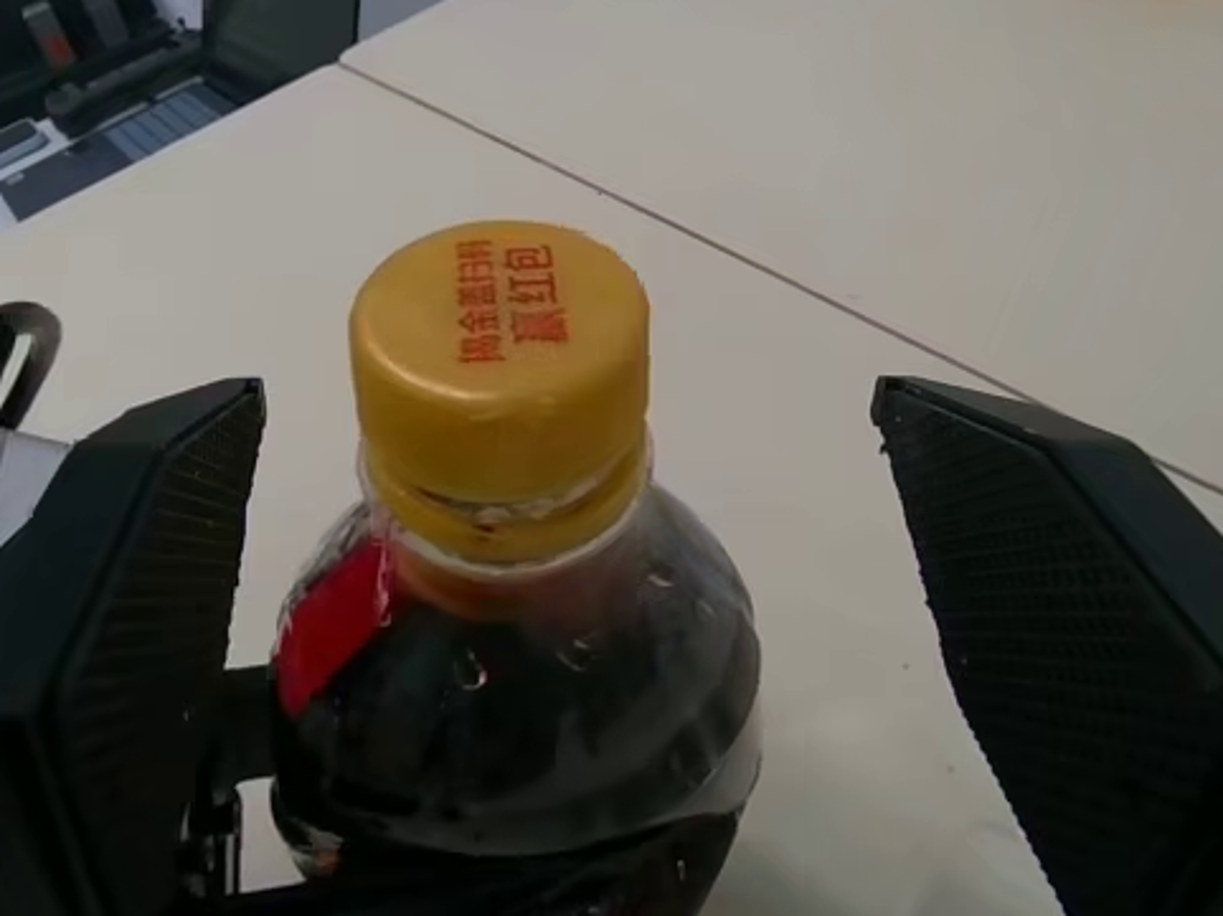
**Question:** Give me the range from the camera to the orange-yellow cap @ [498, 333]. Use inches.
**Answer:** 3.4 inches

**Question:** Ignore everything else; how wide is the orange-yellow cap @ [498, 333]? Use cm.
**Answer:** 2.6 centimeters

